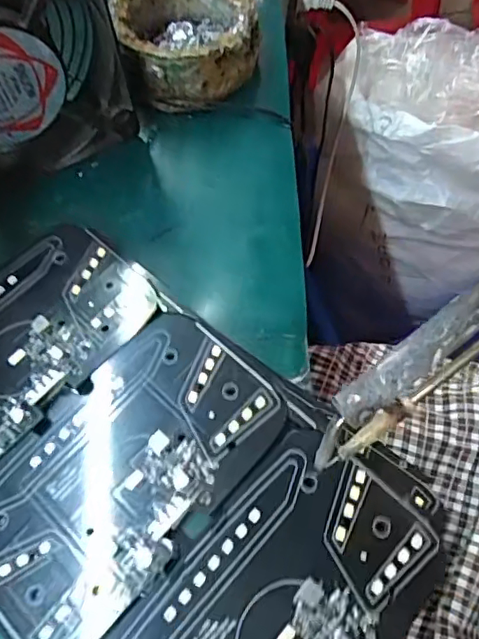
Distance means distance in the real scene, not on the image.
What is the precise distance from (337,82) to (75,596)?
2.093ft

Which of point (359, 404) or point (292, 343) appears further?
point (292, 343)

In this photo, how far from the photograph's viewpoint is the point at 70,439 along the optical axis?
0.769 feet

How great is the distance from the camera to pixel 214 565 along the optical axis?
211 mm

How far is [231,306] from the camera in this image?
27.0 cm

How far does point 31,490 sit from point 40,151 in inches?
7.39

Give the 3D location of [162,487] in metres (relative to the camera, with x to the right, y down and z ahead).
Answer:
(-0.030, 0.067, 0.224)

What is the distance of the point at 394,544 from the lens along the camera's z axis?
21.2 cm

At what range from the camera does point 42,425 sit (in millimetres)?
239

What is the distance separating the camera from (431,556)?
8.25 inches

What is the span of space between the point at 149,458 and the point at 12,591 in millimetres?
67

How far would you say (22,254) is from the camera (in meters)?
0.280

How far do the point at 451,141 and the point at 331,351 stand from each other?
1.261ft

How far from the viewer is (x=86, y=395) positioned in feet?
0.798

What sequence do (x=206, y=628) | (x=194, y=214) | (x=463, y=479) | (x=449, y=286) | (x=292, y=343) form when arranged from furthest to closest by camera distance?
1. (x=449, y=286)
2. (x=463, y=479)
3. (x=194, y=214)
4. (x=292, y=343)
5. (x=206, y=628)

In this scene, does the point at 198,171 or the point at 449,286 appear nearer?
the point at 198,171

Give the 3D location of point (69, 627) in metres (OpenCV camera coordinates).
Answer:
(-0.061, 0.111, 0.206)

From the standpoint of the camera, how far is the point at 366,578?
20.8 centimetres

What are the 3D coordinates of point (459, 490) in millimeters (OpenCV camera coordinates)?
(130, 101, 328)

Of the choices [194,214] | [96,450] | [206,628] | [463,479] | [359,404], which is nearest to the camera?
[359,404]

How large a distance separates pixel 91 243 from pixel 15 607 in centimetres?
15.9

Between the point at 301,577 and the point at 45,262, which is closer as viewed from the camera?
the point at 301,577

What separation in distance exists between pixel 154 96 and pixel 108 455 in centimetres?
20.3
